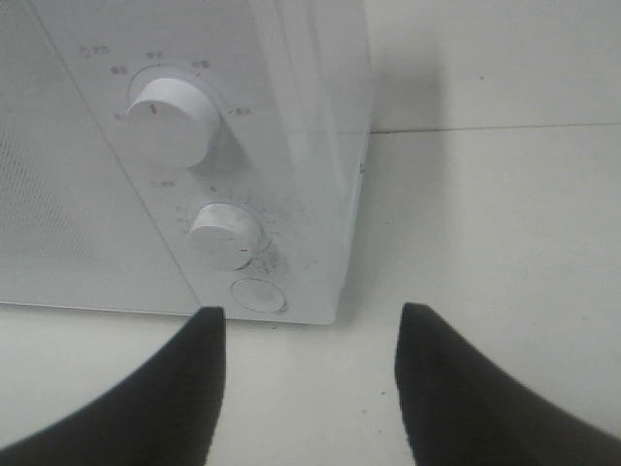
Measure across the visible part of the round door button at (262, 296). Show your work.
True size ≈ 3.7 cm
Endpoints: (230, 288), (285, 302)
Size in pixels = √((285 - 230)² + (302 - 288)²) = 57 px
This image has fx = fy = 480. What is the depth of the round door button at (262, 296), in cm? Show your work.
Distance from the camera = focal length × true size / size in pixels = 480 × 3.7 / 57 = 31.2 cm
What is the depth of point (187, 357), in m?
0.09
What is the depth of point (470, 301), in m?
0.34
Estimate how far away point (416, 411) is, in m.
0.10
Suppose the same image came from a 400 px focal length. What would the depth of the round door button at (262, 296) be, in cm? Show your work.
Distance from the camera = focal length × true size / size in pixels = 400 × 3.7 / 57 = 26.0 cm
